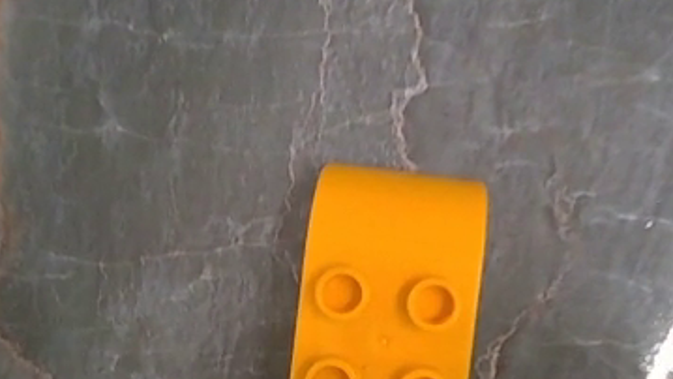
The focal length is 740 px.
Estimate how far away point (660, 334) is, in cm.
15.2
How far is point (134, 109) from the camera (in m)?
0.148
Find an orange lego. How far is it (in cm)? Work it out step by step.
Position in the image: (387, 329)
Edge pixels: (297, 320), (474, 341)
Size in the image = sqrt((474 - 297)**2 + (341 - 320)**2) = 178 px
Physical size ~ 3.2 cm
Depth = focal length * physical size / size in the image = 740 * 3.2 / 178 = 13.3 cm
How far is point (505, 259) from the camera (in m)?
0.150
